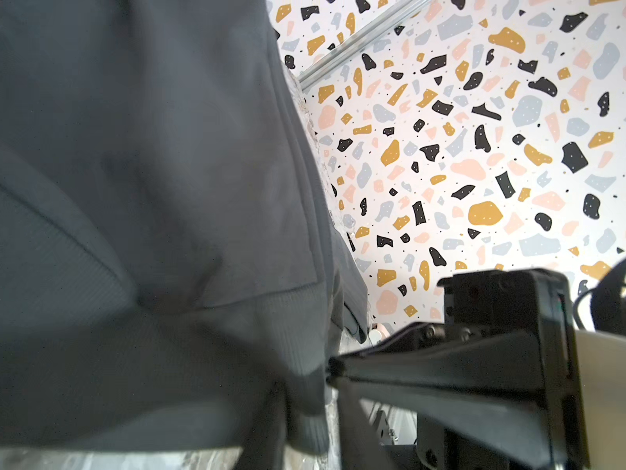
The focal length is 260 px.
Query: Out of the spot at pixel <582, 126> and the spot at pixel <539, 366>, which is closer in?
Result: That would be the spot at pixel <539, 366>.
Query: Is the spot at pixel <579, 219> in excess of 1000 mm from the lens? Write 1 for yes and 0 for no.
Result: 0
Query: Determine whether the spot at pixel <346, 365> is positioned farther from the camera than the spot at pixel <409, 29>. Write 1 for yes and 0 for no.
Result: 0
Query: Between the spot at pixel <619, 378> and the spot at pixel <582, 126>, how far is it?
Result: Straight line: 682 mm.
Query: Say the depth of the spot at pixel <385, 209>.
Result: Roughly 686 mm from the viewpoint.
Query: Could you estimate how far the spot at pixel <619, 378> is from the camera?
Result: It's 96 mm away.
Query: How far is it from the spot at pixel <385, 209> over to the spot at pixel <539, 366>?
Result: Just about 601 mm.
